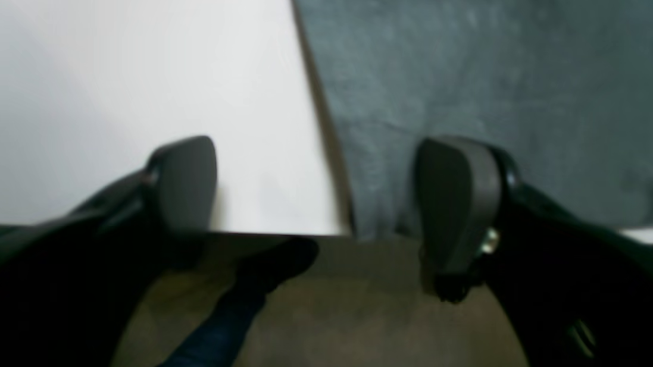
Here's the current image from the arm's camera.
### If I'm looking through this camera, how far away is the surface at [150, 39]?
roughly 12.8 centimeters

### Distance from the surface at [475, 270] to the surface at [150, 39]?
roughly 14.3 centimeters

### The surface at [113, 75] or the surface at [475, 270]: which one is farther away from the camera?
the surface at [113, 75]

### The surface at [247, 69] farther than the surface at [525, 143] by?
roughly 2.2 centimeters

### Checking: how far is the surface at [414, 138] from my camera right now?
roughly 10.5 centimeters

